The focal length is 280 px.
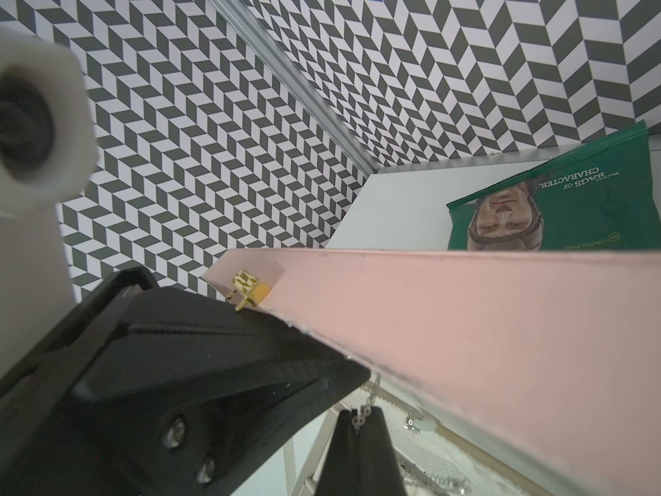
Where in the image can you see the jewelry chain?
(364, 407)

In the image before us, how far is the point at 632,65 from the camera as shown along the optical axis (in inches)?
8.98

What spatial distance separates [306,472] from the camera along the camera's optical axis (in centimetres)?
33.4

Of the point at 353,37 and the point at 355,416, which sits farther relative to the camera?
the point at 353,37

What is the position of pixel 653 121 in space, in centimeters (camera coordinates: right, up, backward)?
(29.8, 11.0, -24.7)

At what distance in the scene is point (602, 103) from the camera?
0.263 m

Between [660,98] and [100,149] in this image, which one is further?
[100,149]

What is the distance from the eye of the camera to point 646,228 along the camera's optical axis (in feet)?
0.696

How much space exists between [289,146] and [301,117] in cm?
6.4

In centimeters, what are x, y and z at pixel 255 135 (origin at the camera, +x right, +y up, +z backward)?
(-14.9, 21.0, -56.9)

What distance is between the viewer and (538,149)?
34.4 centimetres

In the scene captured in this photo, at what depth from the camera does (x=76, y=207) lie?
1.481ft

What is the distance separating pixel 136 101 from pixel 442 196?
51.2 centimetres

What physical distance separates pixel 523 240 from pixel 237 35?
56.7 centimetres

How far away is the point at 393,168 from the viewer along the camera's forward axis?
589 millimetres

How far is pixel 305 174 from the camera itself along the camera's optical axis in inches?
25.00

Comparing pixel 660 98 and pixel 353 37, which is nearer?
pixel 660 98

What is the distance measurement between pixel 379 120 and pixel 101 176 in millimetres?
471
